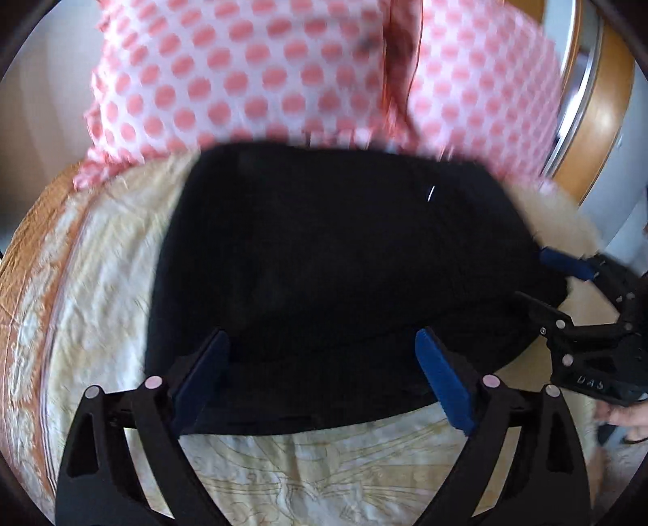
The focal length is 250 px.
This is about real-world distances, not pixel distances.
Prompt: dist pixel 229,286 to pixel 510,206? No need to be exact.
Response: Estimated: 27cm.

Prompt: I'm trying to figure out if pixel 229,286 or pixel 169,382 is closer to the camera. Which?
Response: Pixel 169,382, I think.

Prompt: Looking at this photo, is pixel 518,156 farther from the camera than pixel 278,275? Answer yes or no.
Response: Yes

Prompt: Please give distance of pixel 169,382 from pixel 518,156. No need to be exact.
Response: It's about 53cm.

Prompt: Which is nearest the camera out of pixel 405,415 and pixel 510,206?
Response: Pixel 405,415 is nearer.

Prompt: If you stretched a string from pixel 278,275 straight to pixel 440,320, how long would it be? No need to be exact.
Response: Straight line: 10cm.

